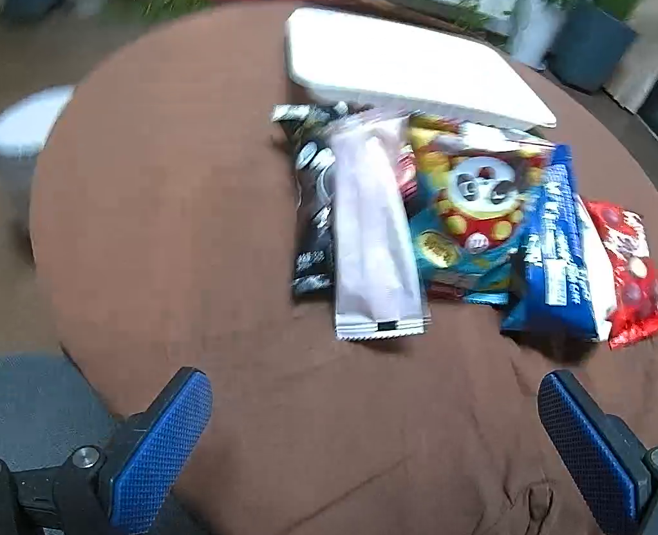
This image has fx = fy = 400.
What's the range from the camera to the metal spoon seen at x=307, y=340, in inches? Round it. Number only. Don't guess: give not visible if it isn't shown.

not visible

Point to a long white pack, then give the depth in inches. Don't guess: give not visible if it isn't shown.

x=373, y=240, 9 in

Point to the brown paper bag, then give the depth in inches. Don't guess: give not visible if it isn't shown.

not visible

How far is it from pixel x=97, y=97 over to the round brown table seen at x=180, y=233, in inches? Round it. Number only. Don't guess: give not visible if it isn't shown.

8

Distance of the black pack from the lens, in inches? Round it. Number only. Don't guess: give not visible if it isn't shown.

9

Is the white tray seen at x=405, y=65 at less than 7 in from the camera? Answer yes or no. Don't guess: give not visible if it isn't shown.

no

